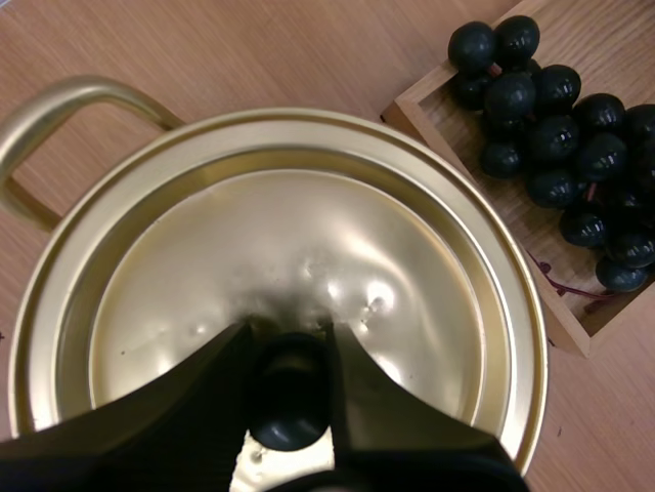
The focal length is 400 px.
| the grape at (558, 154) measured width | 1.9 centimeters. |
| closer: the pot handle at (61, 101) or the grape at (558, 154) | The pot handle. |
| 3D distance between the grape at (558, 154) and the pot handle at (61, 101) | 17.9 centimeters. |
